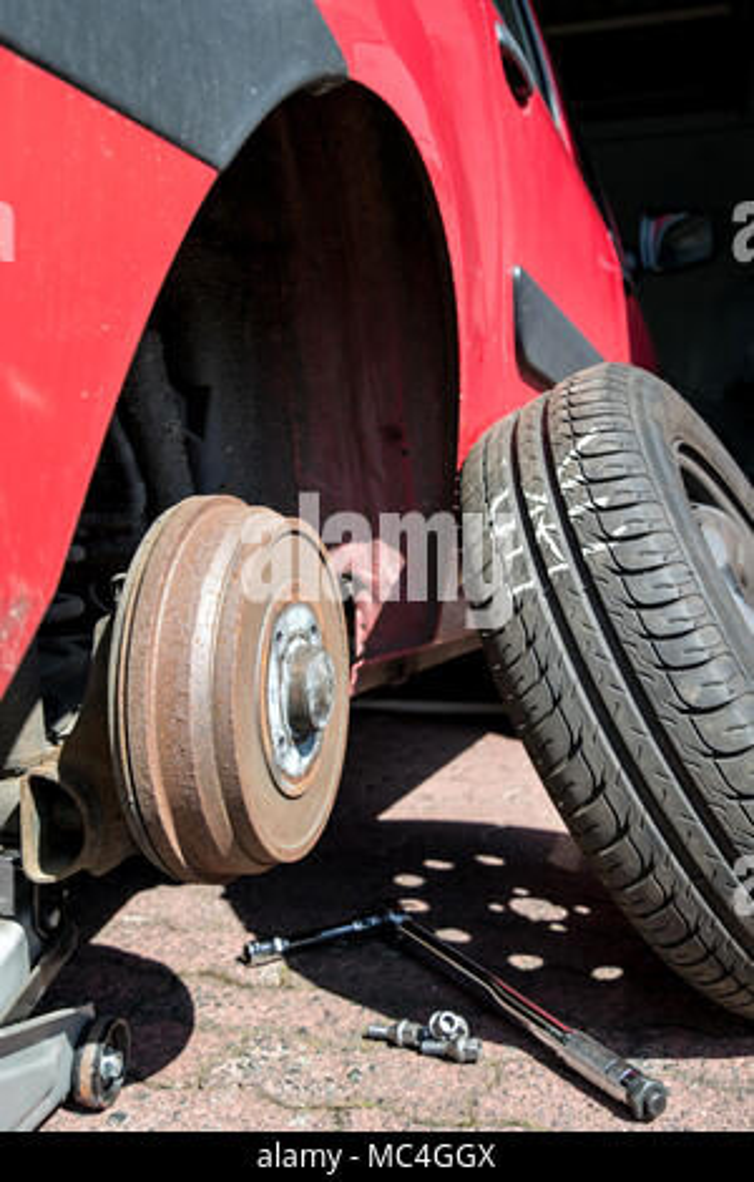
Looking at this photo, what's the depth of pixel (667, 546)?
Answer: 1.23 metres.
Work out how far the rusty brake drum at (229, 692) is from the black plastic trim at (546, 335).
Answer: 0.67 metres.
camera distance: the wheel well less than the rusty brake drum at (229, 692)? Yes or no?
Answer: No.
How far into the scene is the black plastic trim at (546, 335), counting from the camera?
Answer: 1.54 metres.
